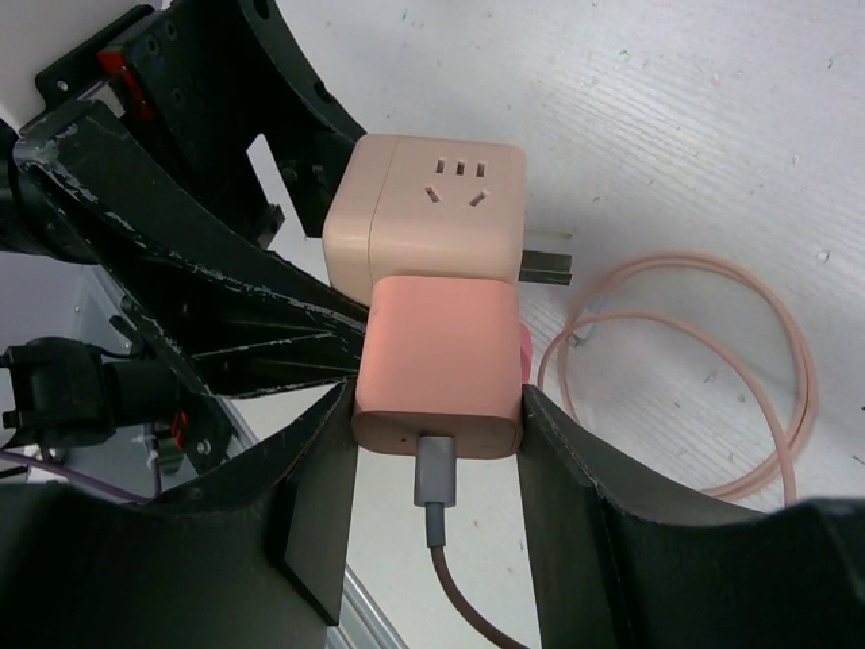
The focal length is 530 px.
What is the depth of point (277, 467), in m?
0.087
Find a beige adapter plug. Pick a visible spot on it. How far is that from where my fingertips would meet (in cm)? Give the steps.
Where the fingertips would meet: at (438, 397), depth ≈ 14.9 cm
Beige adapter plug: at (430, 208), depth ≈ 15.3 cm
Forward = object depth − fingertip depth = 15.3 − 14.9 = 0.4 cm
Right of the fingertips ≈ -0.2 cm
Down from the fingertips ≈ -5.4 cm
Distance = √(forward² + right² + down²) = √(0.4² + (-0.2)² + (-5.4)²) = 5.4 cm
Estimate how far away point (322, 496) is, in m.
0.099
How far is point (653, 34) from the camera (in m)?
0.248
